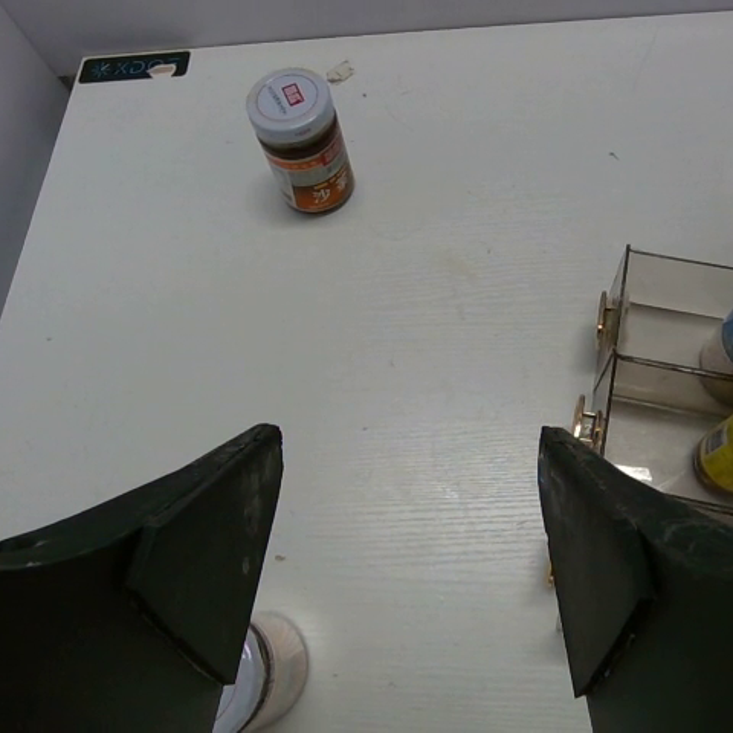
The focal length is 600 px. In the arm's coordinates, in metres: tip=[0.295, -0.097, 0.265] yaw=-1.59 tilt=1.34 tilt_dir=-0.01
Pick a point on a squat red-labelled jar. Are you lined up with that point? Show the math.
Squat red-labelled jar: at (289, 106)
Going straight down, the gripper lands at: (435, 576)
Error right in the picture ≈ -0.102 m
Error up in the picture ≈ 0.303 m
Picture right, in the arm's axes = (cos(yaw), sin(yaw)) = (cos(-1.59), sin(-1.59)) = (-0.019, -1.000)
Picture up, in the arm's axes = (-sin(yaw), cos(yaw)) = (1.000, -0.019)
Move = error right · picture right + error up · picture up = -0.102 · (-0.019, -1.000) + 0.303 · (1.000, -0.019) = (0.305, 0.096) m
New position = tip + move = (0.295, -0.097) + (0.305, 0.096) = (0.600, -0.001) m
Length of the move = √(0.305² + 0.096²) = 0.320 m
Lined up (within 0.02 m)? 0.320 ≥ 0.02, so no
